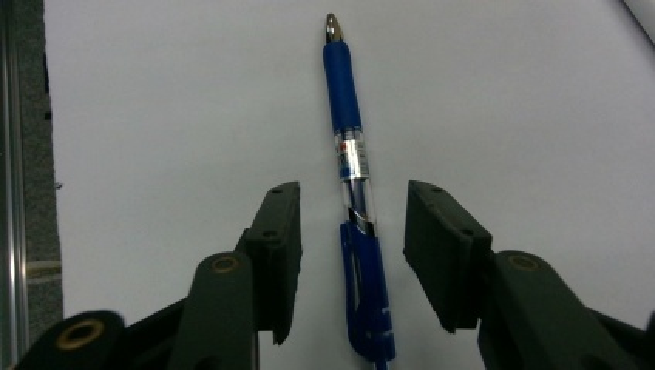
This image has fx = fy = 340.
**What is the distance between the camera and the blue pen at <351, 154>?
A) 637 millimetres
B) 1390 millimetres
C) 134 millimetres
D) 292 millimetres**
C)

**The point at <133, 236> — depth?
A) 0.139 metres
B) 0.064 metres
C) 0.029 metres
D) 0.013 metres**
A)

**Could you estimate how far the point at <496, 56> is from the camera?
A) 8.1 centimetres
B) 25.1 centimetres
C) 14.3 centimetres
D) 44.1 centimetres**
C)

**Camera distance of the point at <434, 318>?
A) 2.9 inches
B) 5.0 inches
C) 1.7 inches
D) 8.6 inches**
B)

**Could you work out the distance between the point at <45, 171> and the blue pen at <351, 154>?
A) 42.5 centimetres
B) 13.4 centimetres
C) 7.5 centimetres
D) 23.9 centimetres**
B)

